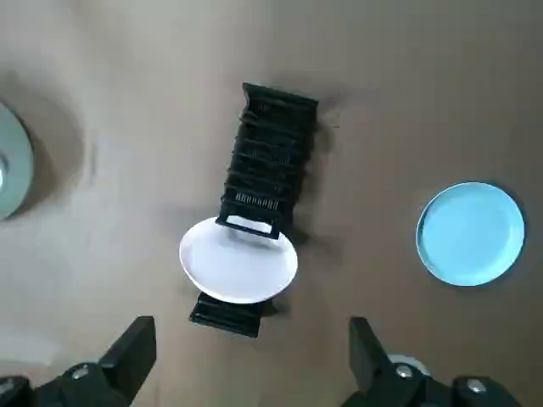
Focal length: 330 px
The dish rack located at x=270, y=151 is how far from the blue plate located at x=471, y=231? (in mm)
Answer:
The straight-line distance between the blue plate located at x=471, y=231 and the dish rack located at x=270, y=151 is 384 mm.
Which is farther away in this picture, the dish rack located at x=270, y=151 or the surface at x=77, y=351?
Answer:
Out of the dish rack located at x=270, y=151 and the surface at x=77, y=351, the one further from the camera is the surface at x=77, y=351.
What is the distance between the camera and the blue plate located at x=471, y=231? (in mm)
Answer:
Relative to the camera, the blue plate located at x=471, y=231 sits at a depth of 580 mm.
